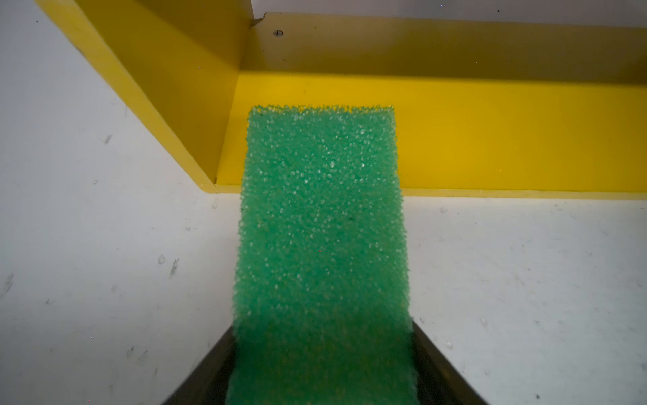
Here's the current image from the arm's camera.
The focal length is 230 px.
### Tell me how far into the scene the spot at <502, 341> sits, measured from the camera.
The camera is 13.6cm from the spot at <502, 341>.

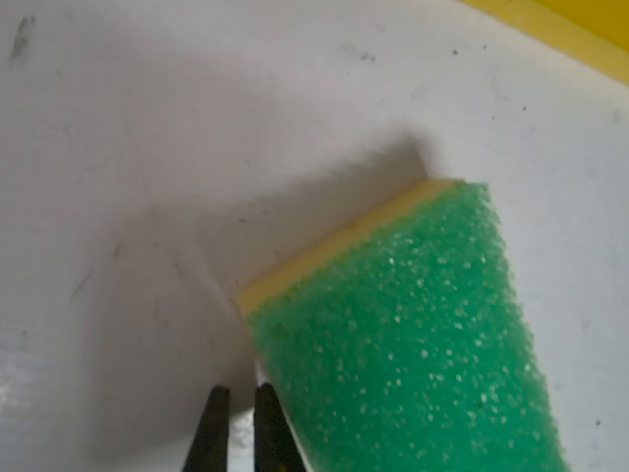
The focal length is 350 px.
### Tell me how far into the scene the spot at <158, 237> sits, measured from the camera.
The camera is 8.4cm from the spot at <158, 237>.

